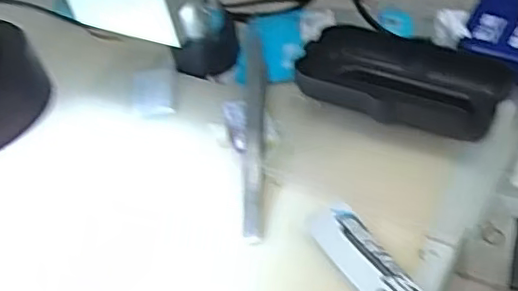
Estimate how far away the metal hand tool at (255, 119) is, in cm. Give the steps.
Edge pixels: (254, 25), (253, 241)
True size across the view ~ 11.4 cm
Size in pixels = sqrt((254 - 253)**2 + (241 - 25)**2) = 216 px
Focal length ~ 610 px
Depth = focal length * true size / size in pixels = 610 * 11.4 / 216 = 32.2 cm
